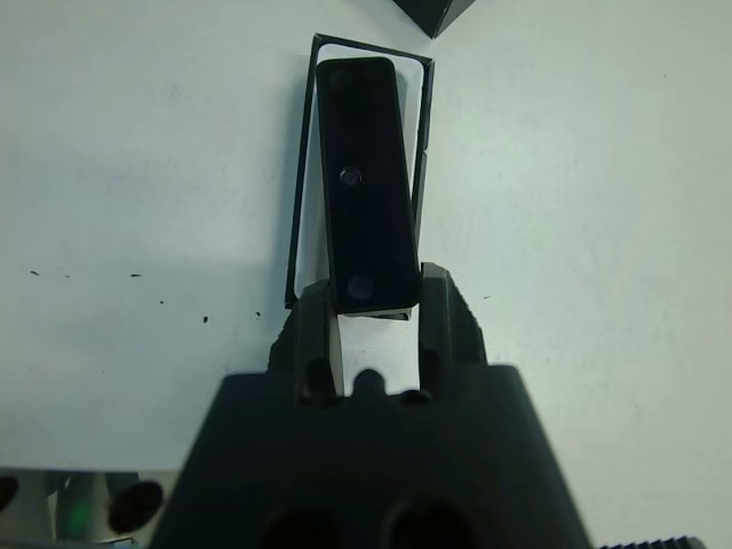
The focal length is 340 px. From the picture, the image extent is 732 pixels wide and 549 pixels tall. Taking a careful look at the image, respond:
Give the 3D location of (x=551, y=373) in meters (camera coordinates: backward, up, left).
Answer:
(-0.169, -0.040, -0.087)

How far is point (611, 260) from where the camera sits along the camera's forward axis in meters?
0.176

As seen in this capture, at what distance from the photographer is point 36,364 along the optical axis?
0.126 m

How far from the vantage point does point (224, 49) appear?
0.141 metres

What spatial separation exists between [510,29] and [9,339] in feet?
0.846

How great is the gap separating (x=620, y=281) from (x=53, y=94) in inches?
10.58

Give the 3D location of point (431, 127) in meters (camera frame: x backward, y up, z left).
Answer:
(-0.158, 0.078, -0.025)

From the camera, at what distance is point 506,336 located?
6.48 inches

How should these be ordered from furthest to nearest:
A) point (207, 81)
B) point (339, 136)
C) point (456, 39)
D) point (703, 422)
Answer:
1. point (703, 422)
2. point (456, 39)
3. point (207, 81)
4. point (339, 136)

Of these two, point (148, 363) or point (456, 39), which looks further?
point (456, 39)

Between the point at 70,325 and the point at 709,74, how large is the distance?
353 mm

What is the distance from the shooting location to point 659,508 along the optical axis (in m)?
0.181

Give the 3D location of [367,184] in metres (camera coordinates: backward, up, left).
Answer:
(-0.117, 0.038, 0.004)

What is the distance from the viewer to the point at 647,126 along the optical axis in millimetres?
182

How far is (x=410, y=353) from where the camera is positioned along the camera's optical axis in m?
0.156

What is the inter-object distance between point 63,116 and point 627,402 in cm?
28.7

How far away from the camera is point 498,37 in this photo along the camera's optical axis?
16.6 centimetres

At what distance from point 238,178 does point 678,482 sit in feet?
0.903

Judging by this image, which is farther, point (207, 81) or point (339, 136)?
point (207, 81)

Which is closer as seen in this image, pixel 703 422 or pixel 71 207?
pixel 71 207

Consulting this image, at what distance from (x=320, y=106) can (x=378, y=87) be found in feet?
0.070

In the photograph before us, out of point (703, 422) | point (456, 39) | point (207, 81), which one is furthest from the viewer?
point (703, 422)

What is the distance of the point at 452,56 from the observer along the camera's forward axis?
0.161 metres
